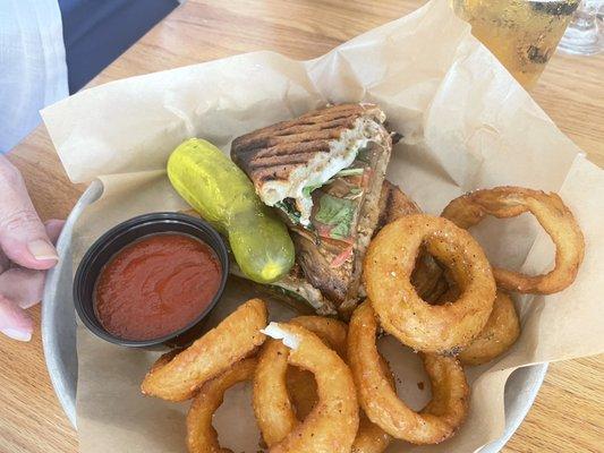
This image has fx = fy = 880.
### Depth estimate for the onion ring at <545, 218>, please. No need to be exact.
15 in

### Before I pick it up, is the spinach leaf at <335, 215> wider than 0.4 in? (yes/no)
Yes

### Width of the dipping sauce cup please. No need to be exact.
3 in

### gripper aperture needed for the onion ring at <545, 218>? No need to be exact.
2 in

